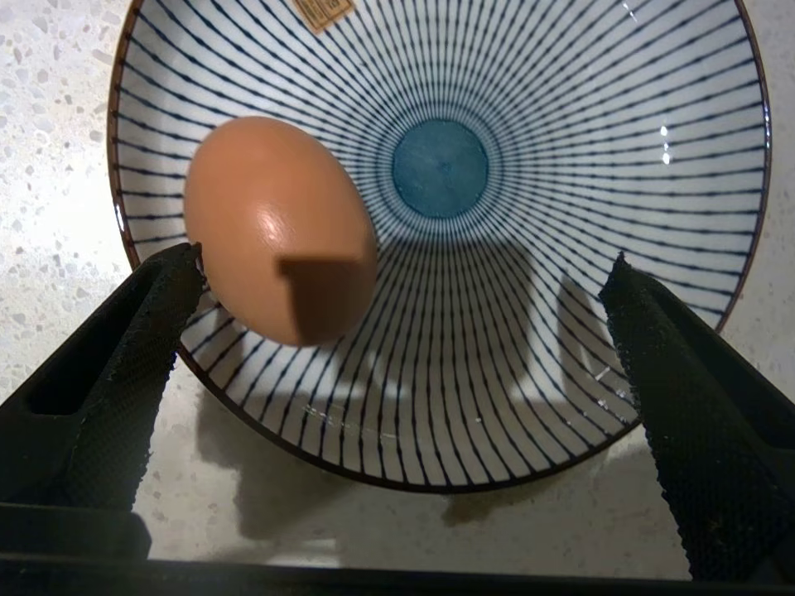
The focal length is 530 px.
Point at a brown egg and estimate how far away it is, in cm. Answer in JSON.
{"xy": [277, 220], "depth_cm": 11.4}
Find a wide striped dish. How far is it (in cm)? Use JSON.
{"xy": [542, 129], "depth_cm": 16.2}
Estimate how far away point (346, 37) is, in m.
0.153
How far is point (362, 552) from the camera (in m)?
0.175
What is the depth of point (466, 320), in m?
0.165
